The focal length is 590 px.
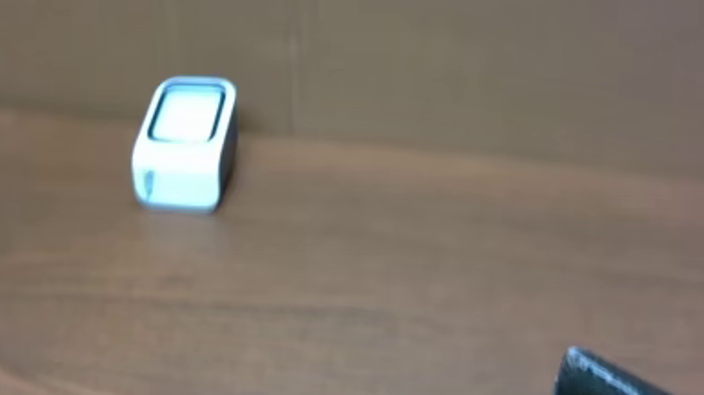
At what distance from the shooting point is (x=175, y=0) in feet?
2.092

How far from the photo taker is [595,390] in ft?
0.297

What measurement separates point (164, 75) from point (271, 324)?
0.374m

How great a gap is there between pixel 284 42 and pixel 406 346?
35.9cm

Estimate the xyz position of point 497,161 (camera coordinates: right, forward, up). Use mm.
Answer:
(156, 676, 41)

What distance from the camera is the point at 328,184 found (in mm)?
630

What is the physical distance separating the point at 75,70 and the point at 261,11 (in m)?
0.273

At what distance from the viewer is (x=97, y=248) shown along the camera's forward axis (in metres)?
0.533

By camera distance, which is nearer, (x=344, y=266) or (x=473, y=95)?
(x=344, y=266)

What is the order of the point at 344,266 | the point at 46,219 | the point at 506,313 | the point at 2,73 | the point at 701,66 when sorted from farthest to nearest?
the point at 2,73 → the point at 701,66 → the point at 46,219 → the point at 344,266 → the point at 506,313

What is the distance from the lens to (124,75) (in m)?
0.705

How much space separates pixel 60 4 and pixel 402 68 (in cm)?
41.7

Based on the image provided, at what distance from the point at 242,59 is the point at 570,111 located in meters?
0.358

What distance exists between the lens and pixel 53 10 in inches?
26.29

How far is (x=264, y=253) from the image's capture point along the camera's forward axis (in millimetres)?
538

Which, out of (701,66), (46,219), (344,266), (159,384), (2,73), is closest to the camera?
(159,384)

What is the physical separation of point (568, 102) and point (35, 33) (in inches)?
24.97

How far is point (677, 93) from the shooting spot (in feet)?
2.044

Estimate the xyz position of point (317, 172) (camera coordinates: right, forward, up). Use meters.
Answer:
(-0.040, 0.648, 0.028)

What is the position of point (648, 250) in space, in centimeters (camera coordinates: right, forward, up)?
(25.8, 56.7, -4.5)

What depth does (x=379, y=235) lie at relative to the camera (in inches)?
22.31

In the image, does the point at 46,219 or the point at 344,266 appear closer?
the point at 344,266

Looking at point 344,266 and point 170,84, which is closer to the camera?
point 344,266
